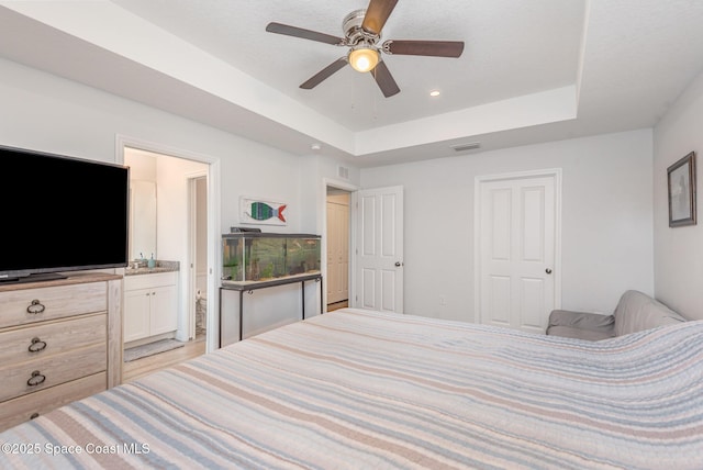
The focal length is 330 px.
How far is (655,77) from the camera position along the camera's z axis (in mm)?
2207

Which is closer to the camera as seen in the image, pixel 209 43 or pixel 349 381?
pixel 349 381

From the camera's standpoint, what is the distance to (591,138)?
11.5ft

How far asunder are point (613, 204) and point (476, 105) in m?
1.74

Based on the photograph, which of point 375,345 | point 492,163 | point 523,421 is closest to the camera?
point 523,421

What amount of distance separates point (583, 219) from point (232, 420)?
3.88 meters

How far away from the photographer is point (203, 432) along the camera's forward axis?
937mm

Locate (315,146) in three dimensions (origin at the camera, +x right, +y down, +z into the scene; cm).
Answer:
(-41, -102, 381)

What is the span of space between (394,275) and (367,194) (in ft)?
4.09

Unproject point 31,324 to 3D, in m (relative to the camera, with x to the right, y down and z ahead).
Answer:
(-1.73, 0.48, 1.78)

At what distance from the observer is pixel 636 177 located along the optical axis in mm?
3297

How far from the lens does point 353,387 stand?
1.22 metres

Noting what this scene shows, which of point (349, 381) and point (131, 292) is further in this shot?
point (131, 292)

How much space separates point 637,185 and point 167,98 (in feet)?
14.4

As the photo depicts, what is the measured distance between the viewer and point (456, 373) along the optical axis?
134 cm

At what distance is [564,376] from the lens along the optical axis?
131cm

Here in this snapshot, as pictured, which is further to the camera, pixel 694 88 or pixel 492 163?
pixel 492 163

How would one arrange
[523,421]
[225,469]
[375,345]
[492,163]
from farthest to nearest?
[492,163] → [375,345] → [523,421] → [225,469]

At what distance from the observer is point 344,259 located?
20.6ft

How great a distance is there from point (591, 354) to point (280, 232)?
10.6 feet

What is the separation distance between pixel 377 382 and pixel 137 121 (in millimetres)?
2713

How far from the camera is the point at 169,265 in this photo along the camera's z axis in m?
4.05

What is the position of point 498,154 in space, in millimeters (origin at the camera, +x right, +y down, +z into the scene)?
(1782, -981, 4008)
